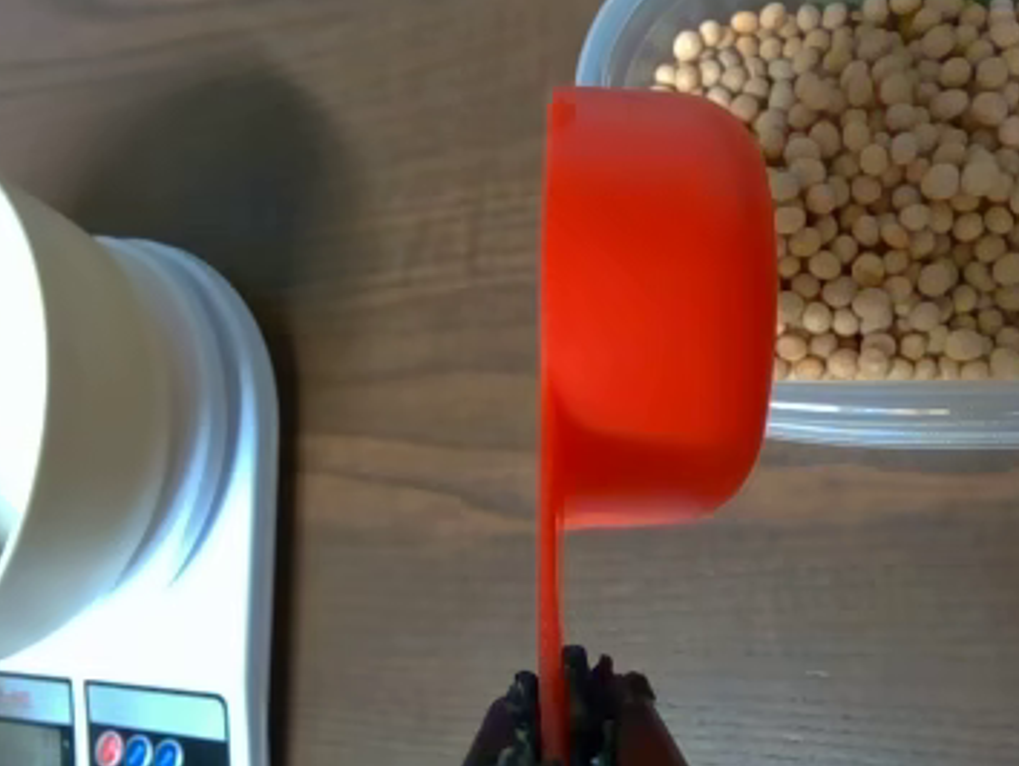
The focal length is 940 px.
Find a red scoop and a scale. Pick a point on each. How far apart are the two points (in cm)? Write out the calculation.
Red scoop: at (657, 246), depth ≈ 10.1 cm
Scale: at (107, 755), depth ≈ 32.6 cm
Offset in the image plane ≈ 21.3 cm
Depth offset = 32.6 − 10.1 = 22.5 cm
Total distance = √(offset in the image plane² + depth offset²) = √(21.3² + 22.5²) = 31.0 cm
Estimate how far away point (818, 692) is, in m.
0.249
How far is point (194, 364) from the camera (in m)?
0.303
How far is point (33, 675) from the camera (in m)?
0.342
